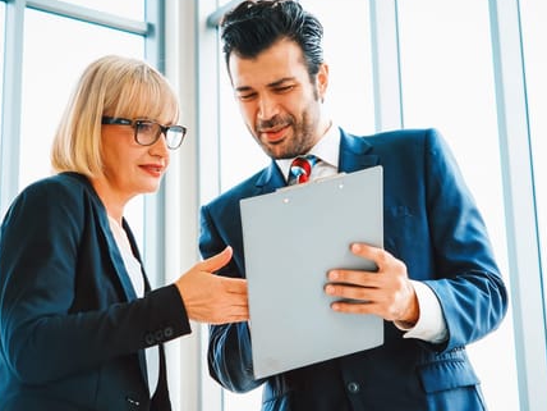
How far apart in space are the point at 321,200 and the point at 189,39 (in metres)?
3.28

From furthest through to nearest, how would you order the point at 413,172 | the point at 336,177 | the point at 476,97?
1. the point at 476,97
2. the point at 413,172
3. the point at 336,177

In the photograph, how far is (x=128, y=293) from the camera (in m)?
1.40

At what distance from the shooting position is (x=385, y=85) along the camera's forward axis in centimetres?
264

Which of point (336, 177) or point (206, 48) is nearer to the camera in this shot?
point (336, 177)

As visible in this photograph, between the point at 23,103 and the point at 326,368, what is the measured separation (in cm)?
296

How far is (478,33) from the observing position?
2.36 m

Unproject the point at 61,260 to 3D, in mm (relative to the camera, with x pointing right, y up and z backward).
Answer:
(-399, -104, -1289)

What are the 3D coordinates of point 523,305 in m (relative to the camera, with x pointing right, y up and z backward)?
(0.76, -0.30, -2.03)

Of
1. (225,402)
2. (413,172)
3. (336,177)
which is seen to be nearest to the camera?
(336,177)

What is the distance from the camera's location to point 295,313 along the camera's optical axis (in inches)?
48.0

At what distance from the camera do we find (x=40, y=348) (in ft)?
3.99

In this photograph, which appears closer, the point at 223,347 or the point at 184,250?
the point at 223,347

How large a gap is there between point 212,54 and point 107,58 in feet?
8.78

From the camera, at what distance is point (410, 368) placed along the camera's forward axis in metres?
1.29

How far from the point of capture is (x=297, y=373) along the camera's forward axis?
4.56ft

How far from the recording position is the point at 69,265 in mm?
1305

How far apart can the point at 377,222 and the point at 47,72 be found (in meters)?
3.18

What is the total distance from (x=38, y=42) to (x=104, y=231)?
9.25 feet

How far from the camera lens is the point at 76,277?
4.45 ft

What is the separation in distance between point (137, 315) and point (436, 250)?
61cm

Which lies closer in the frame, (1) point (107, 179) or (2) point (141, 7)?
(1) point (107, 179)

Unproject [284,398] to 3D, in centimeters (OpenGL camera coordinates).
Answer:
(2, -39, -138)
